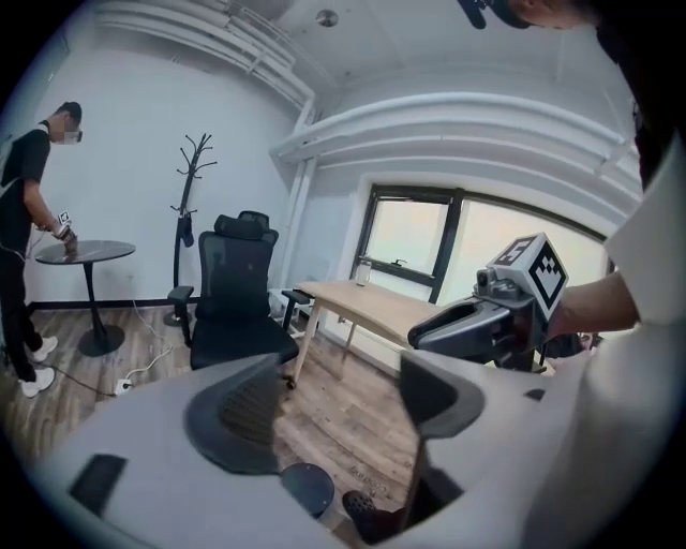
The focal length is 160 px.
which nearer the spot at column 339, row 186 vs the spot at column 331, row 382: The spot at column 331, row 382.
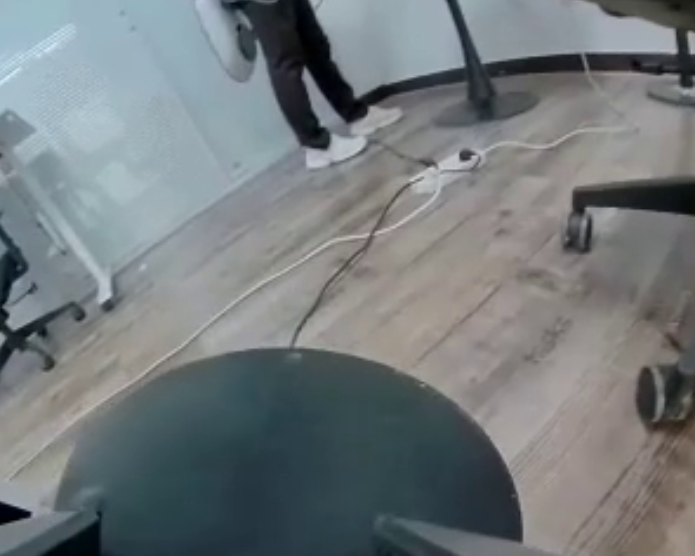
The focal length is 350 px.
which nearer the spot at column 265, row 269 vs the spot at column 446, row 319: The spot at column 446, row 319.
